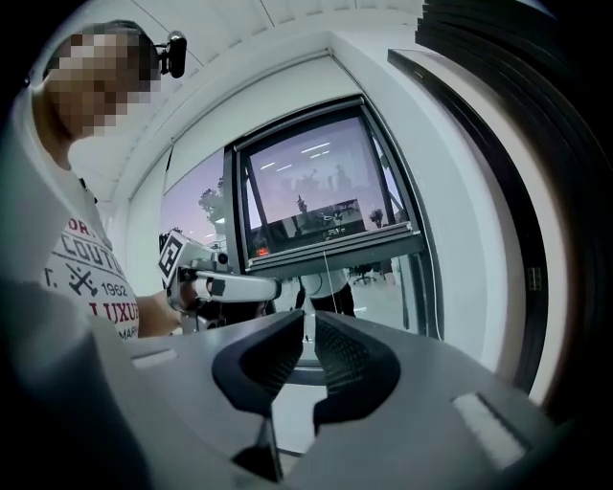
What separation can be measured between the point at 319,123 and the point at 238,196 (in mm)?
640

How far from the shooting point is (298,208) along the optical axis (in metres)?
0.710

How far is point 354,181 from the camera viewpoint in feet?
2.146

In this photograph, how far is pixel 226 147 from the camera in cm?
79.5

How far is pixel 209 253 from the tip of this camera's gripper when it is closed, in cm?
17.9

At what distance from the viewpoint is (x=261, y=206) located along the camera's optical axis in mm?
764

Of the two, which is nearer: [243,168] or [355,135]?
[355,135]

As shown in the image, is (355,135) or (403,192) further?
(355,135)

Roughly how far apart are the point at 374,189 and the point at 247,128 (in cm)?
84.5

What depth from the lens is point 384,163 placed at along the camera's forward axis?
597 millimetres

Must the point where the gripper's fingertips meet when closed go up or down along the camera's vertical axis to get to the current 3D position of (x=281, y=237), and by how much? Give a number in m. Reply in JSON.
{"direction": "up", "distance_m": 0.073}

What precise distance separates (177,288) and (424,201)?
29.56 inches

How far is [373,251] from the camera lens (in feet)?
1.889

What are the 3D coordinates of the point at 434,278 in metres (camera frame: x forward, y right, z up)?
(0.465, 0.495, -0.149)

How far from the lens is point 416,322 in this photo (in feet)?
2.215

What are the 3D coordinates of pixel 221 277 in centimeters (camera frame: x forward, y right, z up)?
(14.6, -9.9, -4.0)

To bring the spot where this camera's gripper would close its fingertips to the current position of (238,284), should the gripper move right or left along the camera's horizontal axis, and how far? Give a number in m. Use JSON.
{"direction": "left", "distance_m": 0.072}

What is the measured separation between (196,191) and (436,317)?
5.046ft

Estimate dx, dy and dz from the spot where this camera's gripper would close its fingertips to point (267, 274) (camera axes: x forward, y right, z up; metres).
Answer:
(0.586, -0.202, -0.108)

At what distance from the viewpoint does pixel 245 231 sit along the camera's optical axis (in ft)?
2.405

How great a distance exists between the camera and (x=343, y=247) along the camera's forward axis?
0.602m

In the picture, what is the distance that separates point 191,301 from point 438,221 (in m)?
0.698

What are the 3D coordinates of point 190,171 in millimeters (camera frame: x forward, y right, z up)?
(863, -921, 538)

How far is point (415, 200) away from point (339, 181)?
35.4 cm

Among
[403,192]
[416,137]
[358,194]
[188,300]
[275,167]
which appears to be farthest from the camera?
[275,167]

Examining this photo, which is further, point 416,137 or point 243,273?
point 243,273

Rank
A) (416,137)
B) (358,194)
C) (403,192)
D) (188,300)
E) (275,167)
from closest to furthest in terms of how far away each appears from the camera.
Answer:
(188,300) → (416,137) → (403,192) → (358,194) → (275,167)
